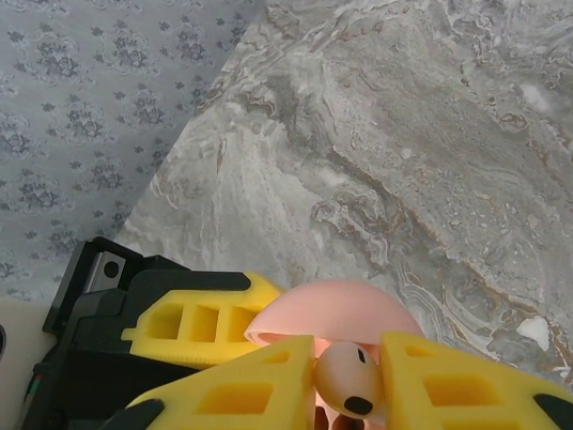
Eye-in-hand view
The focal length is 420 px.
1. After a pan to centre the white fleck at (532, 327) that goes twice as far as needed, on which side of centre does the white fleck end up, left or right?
Left
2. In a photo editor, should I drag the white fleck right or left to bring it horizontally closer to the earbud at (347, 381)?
Left
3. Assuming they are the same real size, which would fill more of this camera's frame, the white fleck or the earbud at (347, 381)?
The earbud
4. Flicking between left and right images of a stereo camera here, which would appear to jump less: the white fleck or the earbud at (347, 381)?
The white fleck
